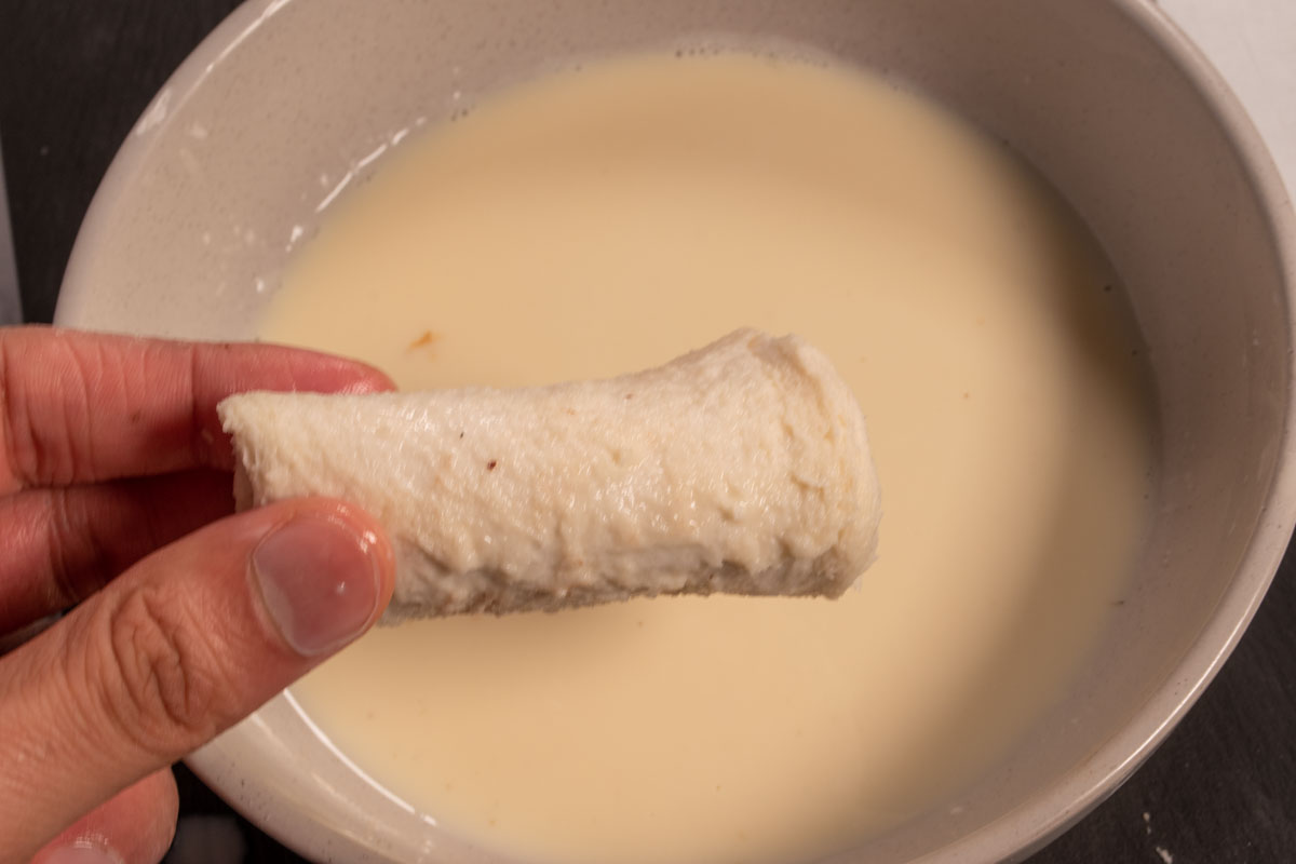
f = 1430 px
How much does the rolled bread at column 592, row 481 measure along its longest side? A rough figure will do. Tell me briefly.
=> Estimated 80 mm.
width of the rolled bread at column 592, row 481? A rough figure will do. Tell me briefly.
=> 28 mm
